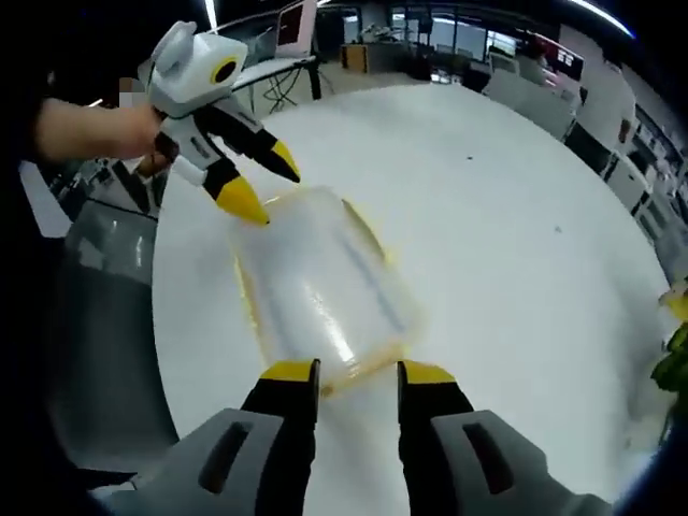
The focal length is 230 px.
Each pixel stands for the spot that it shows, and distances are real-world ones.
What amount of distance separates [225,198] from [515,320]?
0.304 meters

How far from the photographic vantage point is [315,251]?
262 mm

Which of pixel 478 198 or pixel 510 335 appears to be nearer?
pixel 510 335

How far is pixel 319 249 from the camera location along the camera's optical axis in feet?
0.860

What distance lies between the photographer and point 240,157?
0.410 meters

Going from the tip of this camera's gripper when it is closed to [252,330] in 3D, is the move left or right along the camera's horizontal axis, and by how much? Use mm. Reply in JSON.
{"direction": "left", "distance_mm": 116}

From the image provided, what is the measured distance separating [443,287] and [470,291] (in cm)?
3.2

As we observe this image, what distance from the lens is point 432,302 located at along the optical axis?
22.0 centimetres

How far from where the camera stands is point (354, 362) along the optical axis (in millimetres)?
194

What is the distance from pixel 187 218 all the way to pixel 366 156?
335mm

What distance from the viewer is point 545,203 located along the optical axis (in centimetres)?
29.4

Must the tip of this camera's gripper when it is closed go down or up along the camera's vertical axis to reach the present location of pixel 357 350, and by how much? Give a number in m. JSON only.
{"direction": "down", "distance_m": 0.027}

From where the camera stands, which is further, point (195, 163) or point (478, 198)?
point (478, 198)

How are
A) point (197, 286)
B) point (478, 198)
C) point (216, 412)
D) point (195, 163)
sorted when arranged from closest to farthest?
point (195, 163), point (216, 412), point (197, 286), point (478, 198)

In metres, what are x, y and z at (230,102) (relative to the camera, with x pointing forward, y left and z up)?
(0.162, 0.122, 0.159)

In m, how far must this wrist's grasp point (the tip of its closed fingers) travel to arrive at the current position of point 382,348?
0.077

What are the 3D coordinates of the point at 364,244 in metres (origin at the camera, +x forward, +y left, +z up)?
(0.263, -0.014, 0.020)

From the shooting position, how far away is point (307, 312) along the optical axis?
22.2cm

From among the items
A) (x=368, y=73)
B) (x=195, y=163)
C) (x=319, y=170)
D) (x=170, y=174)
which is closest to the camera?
(x=195, y=163)

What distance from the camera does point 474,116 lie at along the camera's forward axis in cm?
49.4

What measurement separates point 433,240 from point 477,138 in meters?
0.356

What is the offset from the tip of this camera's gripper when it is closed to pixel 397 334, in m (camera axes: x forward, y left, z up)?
(0.078, -0.031, -0.013)

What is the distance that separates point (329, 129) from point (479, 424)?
1.723 feet

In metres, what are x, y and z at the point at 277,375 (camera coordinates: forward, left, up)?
(0.085, 0.032, -0.049)

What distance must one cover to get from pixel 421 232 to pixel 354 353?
161 millimetres

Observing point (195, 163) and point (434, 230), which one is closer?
point (195, 163)

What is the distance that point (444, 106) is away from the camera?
0.525 metres
